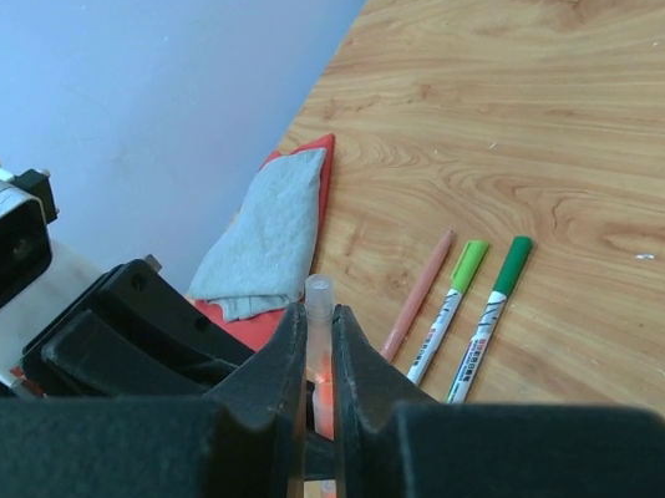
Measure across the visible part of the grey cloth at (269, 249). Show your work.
Actual span ~ 20.3 cm
Edge pixels: (225, 320), (321, 168)
Span in the image = sqrt((321 - 225)**2 + (320 - 168)**2) = 180 px
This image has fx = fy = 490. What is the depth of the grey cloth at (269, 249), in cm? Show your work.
Distance from the camera = focal length * actual span / span in the image = 490 * 20.3 / 180 = 55.3 cm
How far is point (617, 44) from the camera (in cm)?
35.2
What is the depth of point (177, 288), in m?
0.798
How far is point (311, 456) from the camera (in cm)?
18.3
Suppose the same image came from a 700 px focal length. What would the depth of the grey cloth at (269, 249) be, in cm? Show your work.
Distance from the camera = focal length * actual span / span in the image = 700 * 20.3 / 180 = 78.9 cm
